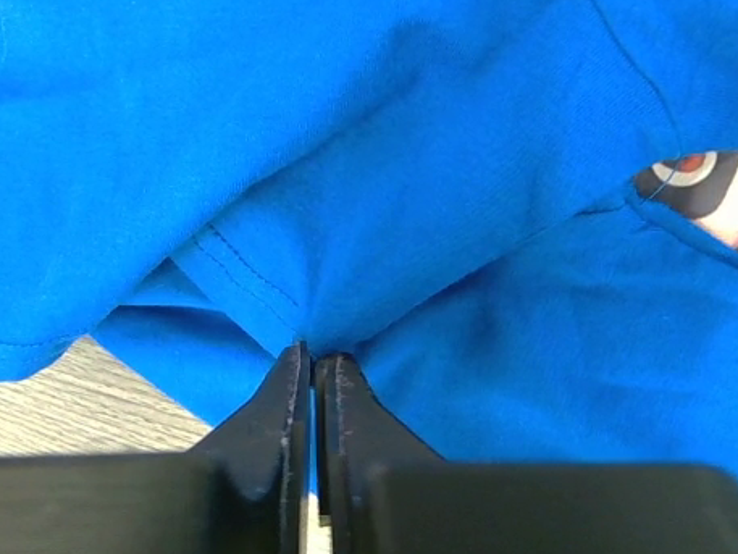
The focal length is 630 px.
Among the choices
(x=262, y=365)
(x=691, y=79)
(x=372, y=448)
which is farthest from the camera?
(x=262, y=365)

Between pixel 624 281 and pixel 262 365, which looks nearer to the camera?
pixel 624 281

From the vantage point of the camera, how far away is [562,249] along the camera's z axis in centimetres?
13.9

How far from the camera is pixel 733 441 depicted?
0.13m

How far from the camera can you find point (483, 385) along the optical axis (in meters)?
0.15

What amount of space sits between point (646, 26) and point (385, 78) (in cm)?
5.0

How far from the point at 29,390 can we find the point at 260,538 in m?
0.18

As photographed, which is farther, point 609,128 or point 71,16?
point 71,16

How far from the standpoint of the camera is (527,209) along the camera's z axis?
13.3 cm

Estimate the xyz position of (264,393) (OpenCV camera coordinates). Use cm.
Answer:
(-1.9, 2.1, 11.2)

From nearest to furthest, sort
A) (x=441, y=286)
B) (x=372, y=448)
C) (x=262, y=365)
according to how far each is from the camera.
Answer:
(x=372, y=448)
(x=441, y=286)
(x=262, y=365)

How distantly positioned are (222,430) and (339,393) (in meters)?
0.03

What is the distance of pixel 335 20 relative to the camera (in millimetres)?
135

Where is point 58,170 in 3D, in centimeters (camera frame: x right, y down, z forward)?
(-7.9, -2.7, 15.6)

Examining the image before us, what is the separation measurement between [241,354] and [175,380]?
22mm

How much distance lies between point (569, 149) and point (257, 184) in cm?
6.9

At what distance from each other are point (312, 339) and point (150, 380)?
56 millimetres

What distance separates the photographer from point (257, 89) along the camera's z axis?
13.9 cm

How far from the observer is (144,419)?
0.641 feet

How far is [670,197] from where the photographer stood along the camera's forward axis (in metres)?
0.13

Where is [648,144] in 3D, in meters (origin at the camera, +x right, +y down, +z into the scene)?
(0.054, -0.026, 0.126)

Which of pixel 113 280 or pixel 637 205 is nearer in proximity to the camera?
pixel 637 205

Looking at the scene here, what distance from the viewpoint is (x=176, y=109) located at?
14.9 cm
